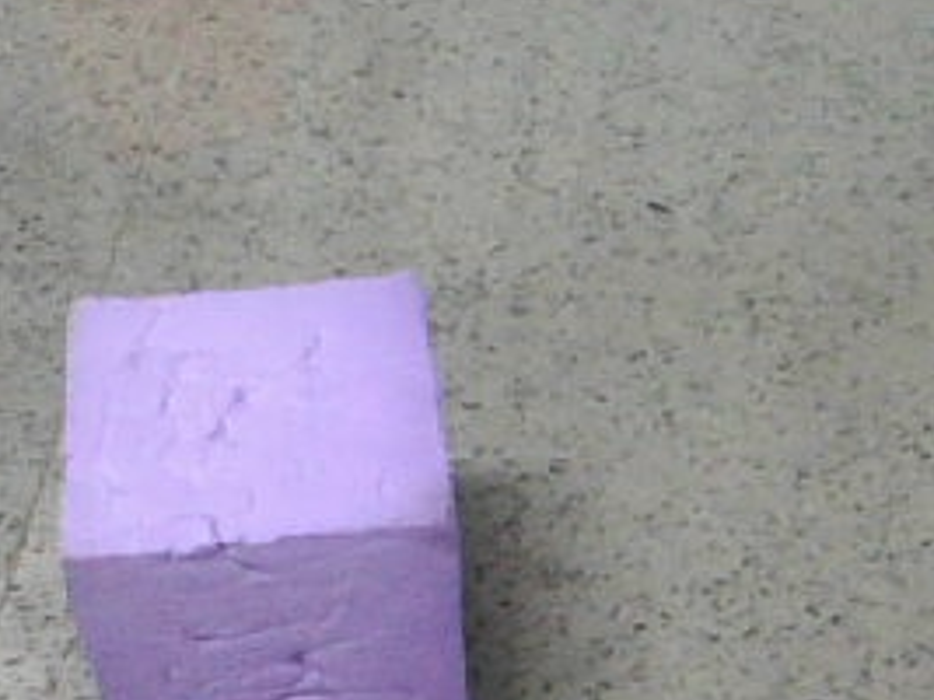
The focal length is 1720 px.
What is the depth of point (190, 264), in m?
0.390
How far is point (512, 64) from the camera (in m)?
0.440
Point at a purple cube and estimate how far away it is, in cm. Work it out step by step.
Location: (264, 530)
Edges: (63, 555), (452, 506)
Span in the image = sqrt((452 - 63)^2 + (555 - 506)^2) = 392 px
True span: about 5.7 cm
Distance from the camera = focal length * true span / span in the image = 1720 * 5.7 / 392 = 25.0 cm
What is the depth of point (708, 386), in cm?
35.3
